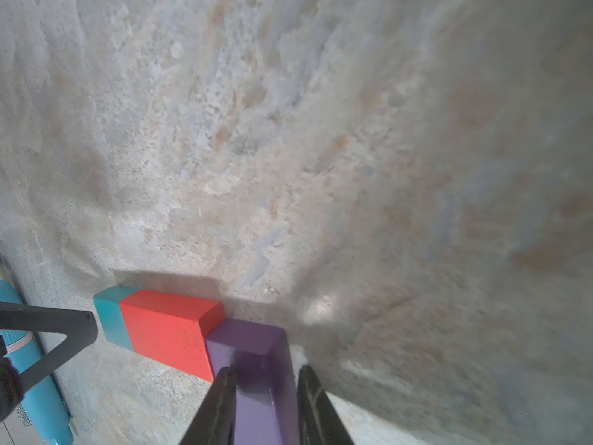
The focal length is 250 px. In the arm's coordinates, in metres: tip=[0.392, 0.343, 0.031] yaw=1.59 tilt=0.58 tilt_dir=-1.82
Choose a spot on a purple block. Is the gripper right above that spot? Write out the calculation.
Purple block: pixel (250, 345)
Spot straight below the gripper: (267, 374)
Error right in the image ≈ -0.007 m
Error up in the image ≈ 0.011 m
Image right, in the arm's axes = (cos(yaw), sin(yaw)) = (cos(1.59), sin(1.59)) = (-0.019, 1.000)
Image up, in the arm's axes = (-sin(yaw), cos(yaw)) = (-1.000, -0.019)
Move = error right · image right + error up · image up = -0.007 · (-0.019, 1.000) + 0.011 · (-1.000, -0.019) = (-0.011, -0.007) m
Goal = tip + move = (0.392, 0.343) + (-0.011, -0.007) = (0.381, 0.336) m
Distance to move = √((-0.011)² + (-0.007)²) = 0.013 m
Lined up (within 0.02 m)? 0.013 < 0.02, so yes
